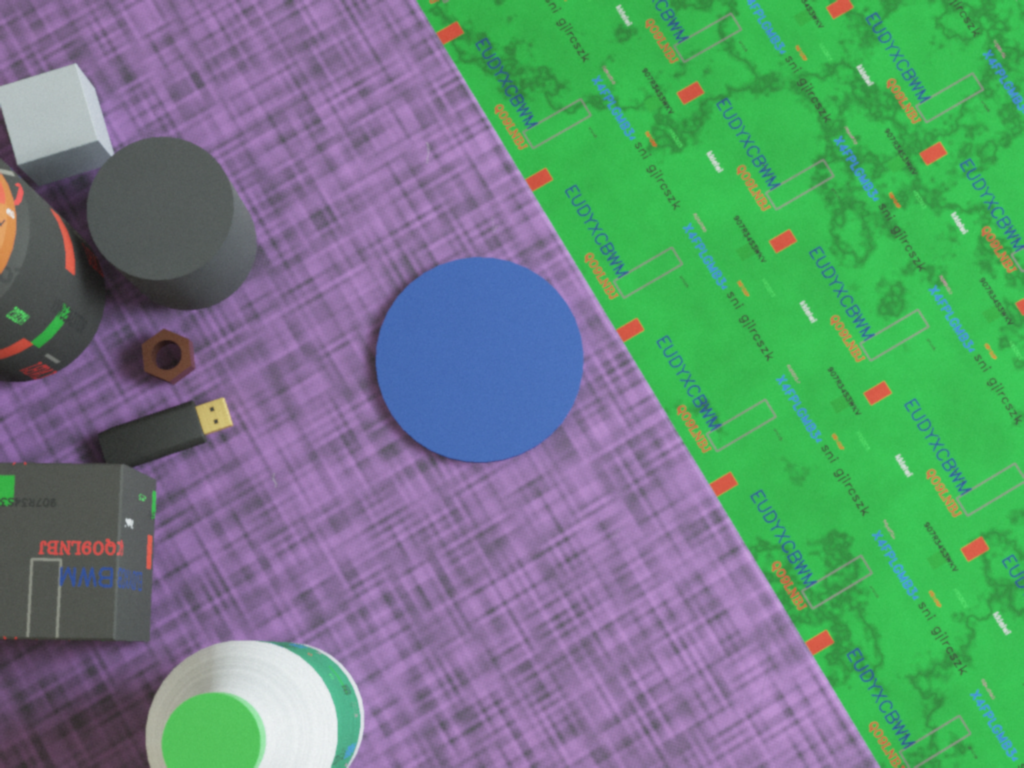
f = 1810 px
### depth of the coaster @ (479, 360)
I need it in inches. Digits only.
29.3

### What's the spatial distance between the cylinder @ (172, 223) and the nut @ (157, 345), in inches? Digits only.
2.7

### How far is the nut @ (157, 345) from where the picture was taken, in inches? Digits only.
29.2

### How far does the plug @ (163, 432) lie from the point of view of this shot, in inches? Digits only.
29.0

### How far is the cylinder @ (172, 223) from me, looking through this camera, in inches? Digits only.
27.3

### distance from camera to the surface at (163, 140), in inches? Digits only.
27.5

